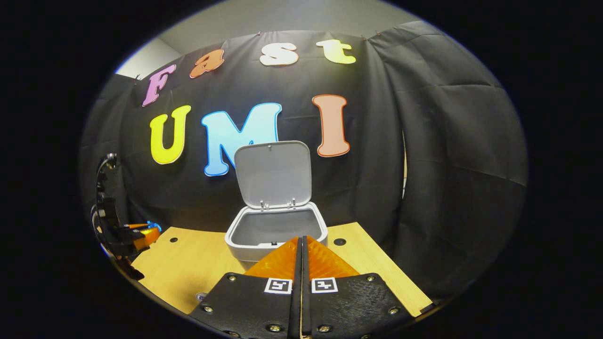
Pixel (373, 137) or pixel (254, 104): which one is farther away from the camera?
A) pixel (254, 104)
B) pixel (373, 137)
B) pixel (373, 137)

how far away is pixel (253, 147) from the camera in this shot
A) 347 mm
B) 172 mm
A) 347 mm

Give the range difference of pixel (380, 207) relative to pixel (261, 252).
A) 930 mm
B) 1913 mm
C) 452 mm
C) 452 mm

